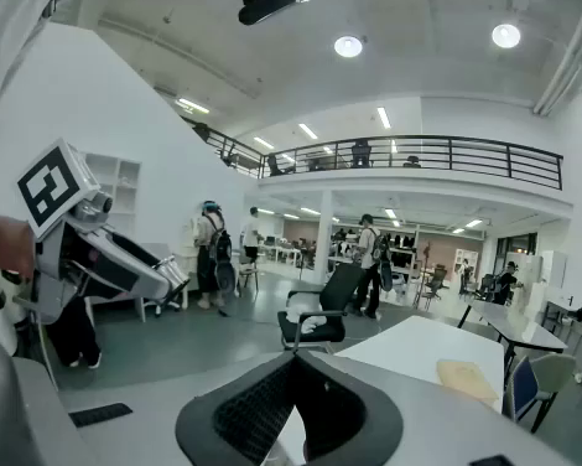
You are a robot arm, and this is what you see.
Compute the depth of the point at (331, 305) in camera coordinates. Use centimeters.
That's 158.4 centimeters.
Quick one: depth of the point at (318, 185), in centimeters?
Its depth is about 540.9 centimeters.
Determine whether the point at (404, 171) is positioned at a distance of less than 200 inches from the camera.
Yep
